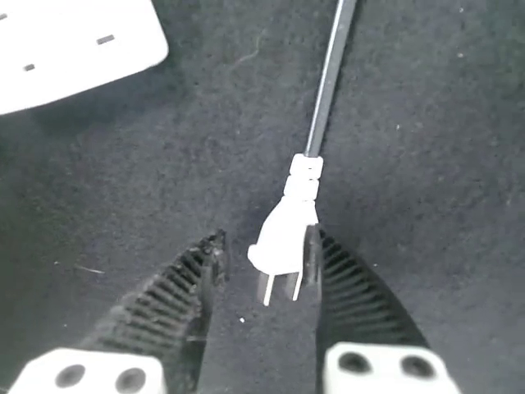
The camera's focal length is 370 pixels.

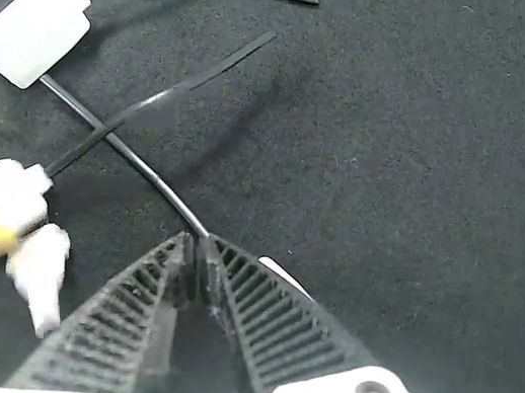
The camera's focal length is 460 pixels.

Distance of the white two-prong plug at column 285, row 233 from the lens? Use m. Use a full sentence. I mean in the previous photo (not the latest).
Measured from the camera, the white two-prong plug at column 285, row 233 is 0.125 m away.
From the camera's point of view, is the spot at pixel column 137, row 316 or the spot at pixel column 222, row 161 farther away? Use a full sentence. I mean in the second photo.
Ranking the spot at pixel column 222, row 161 and the spot at pixel column 137, row 316 by depth, the farther comes out as the spot at pixel column 222, row 161.
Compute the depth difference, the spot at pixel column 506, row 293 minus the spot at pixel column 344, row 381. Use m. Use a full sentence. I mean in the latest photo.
The spot at pixel column 506, row 293 is farther from the camera than the spot at pixel column 344, row 381 by 0.128 m.
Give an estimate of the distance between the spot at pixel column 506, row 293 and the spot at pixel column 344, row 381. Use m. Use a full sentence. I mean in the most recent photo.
Going straight from the spot at pixel column 506, row 293 to the spot at pixel column 344, row 381 covers 0.158 m.
